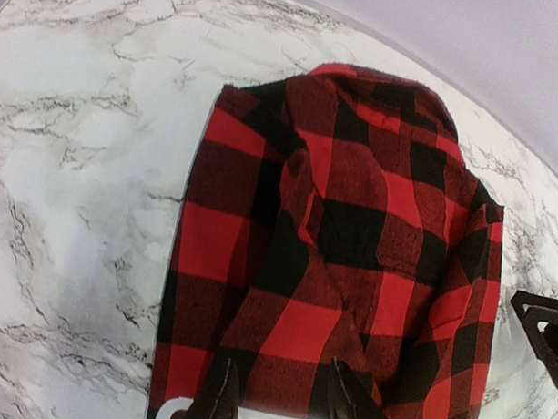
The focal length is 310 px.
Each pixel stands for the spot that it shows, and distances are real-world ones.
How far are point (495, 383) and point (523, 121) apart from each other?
33.0 cm

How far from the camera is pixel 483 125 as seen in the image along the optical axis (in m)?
0.293

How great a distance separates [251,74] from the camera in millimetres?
204

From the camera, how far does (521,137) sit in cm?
33.0

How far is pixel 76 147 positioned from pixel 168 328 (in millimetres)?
118

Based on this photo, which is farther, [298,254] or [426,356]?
[426,356]

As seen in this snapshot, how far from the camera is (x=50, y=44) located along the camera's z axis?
0.522 feet

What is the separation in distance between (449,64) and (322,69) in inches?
7.69

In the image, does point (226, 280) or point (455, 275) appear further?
point (455, 275)

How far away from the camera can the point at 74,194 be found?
14.9cm

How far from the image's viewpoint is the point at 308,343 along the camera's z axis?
0.153 m

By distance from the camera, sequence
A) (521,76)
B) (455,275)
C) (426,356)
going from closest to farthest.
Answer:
(426,356) < (455,275) < (521,76)

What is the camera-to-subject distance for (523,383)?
235mm

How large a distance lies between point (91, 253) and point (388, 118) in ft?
0.732

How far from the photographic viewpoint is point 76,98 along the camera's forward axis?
15.9 cm

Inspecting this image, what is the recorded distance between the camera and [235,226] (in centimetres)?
16.4

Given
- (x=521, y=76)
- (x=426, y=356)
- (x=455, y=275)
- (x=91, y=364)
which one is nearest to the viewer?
(x=91, y=364)

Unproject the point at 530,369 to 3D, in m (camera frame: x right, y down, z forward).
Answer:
(0.296, 0.186, 0.242)

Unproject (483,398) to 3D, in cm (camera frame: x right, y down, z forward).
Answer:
(19.7, 18.0, 21.0)

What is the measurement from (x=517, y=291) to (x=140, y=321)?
1.063ft

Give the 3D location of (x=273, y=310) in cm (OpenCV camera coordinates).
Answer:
(-0.3, 4.7, 13.9)

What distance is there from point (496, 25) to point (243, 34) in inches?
9.74

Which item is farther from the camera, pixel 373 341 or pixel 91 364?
pixel 373 341
